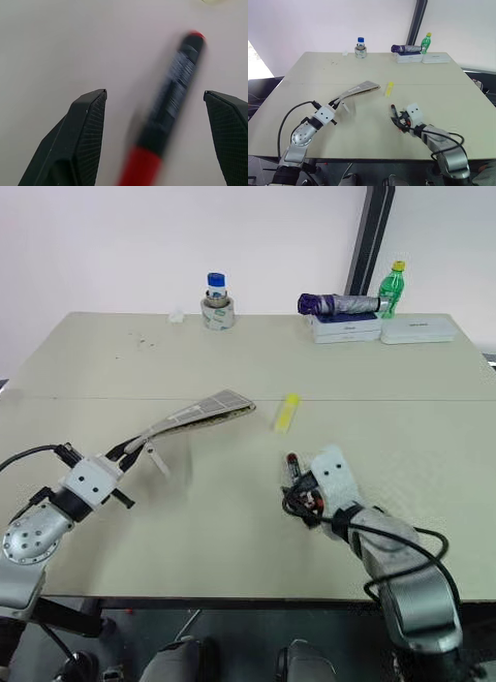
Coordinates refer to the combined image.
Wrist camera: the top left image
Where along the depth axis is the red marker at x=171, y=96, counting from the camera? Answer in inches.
About 5.1 inches

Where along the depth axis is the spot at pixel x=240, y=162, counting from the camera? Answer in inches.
About 2.7 inches

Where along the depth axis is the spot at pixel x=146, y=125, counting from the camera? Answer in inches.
About 4.8 inches

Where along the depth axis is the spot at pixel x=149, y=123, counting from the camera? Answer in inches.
About 4.8 inches

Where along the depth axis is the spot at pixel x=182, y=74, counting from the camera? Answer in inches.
About 5.4 inches

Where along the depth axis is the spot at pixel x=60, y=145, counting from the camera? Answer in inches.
About 2.5 inches

